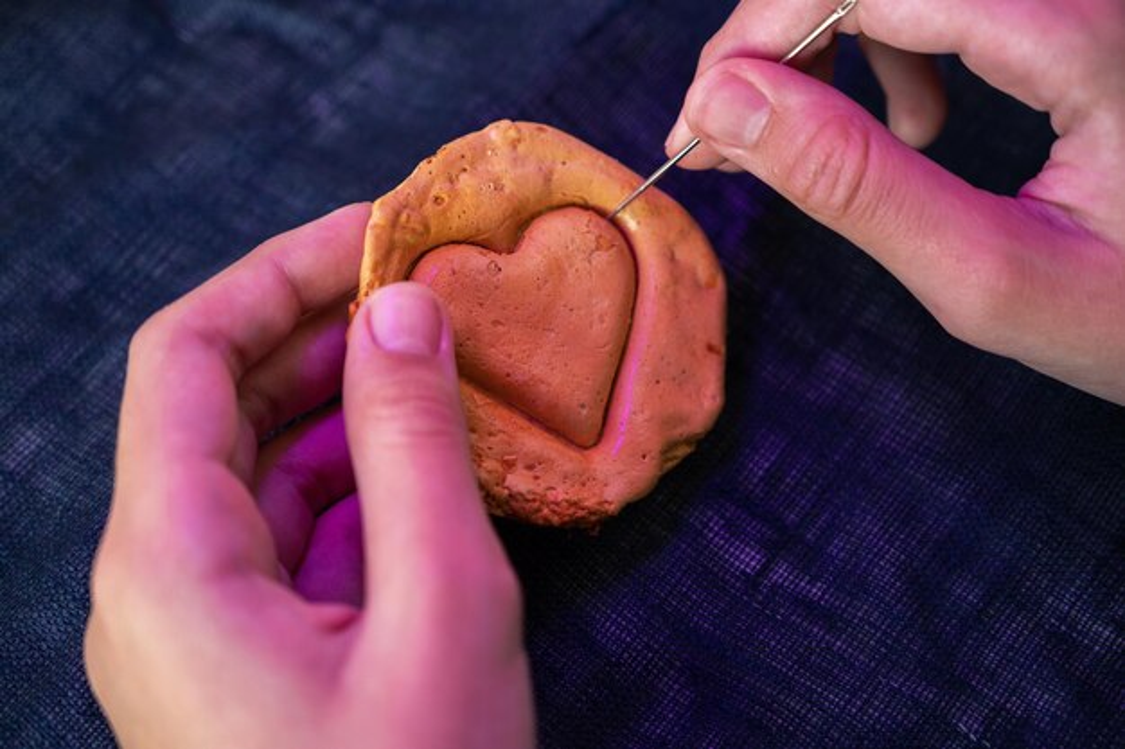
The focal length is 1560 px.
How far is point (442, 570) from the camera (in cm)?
19.9
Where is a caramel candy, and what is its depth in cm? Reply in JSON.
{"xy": [561, 315], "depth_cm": 25.9}
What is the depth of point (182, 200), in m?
0.308
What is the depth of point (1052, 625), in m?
0.264
